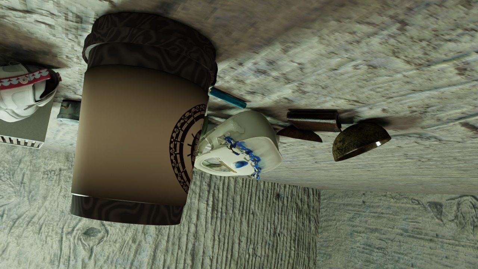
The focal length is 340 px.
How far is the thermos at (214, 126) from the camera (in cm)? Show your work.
Edges: (207, 128), (280, 137)
True span across the view ≈ 18.4 cm
Span in the image = √((280 − 207)² + (137 − 128)²) = 74 px
Distance from the camera = focal length × true span ÷ span in the image = 340 × 18.4 ÷ 74 = 84.5 cm
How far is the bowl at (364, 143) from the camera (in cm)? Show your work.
Edges: (332, 152), (386, 130)
True span across the view ≈ 12.4 cm
Span in the image = √((386 − 332)² + (152 − 130)²) = 58 px
Distance from the camera = focal length × true span ÷ span in the image = 340 × 12.4 ÷ 58 = 72.7 cm
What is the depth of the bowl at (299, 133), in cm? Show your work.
Edges: (277, 132), (322, 141)
True span across the view ≈ 11.0 cm
Span in the image = √((322 − 277)² + (141 − 132)²) = 46 px
Distance from the camera = focal length × true span ÷ span in the image = 340 × 11.0 ÷ 46 = 81.3 cm
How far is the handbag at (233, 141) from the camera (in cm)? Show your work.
Edges: (195, 157), (282, 157)
True span across the view ≈ 19.7 cm
Span in the image = 282 − 195 = 87 px
Distance from the camera = focal length × true span ÷ span in the image = 340 × 19.7 ÷ 87 = 77.0 cm
